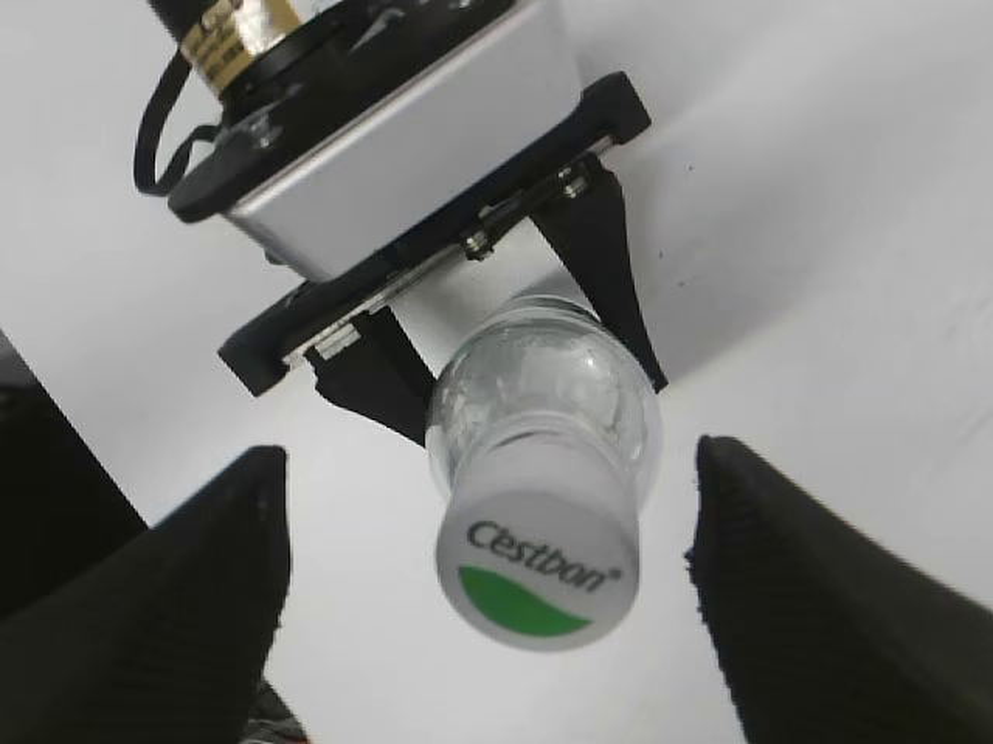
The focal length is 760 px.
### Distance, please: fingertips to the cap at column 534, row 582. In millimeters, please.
Something like 14 millimeters.

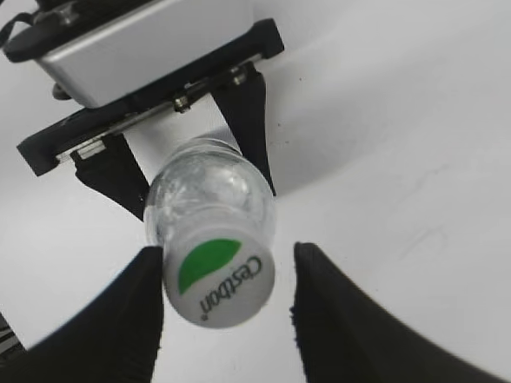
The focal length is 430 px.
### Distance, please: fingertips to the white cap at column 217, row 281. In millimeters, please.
Something like 7 millimeters.

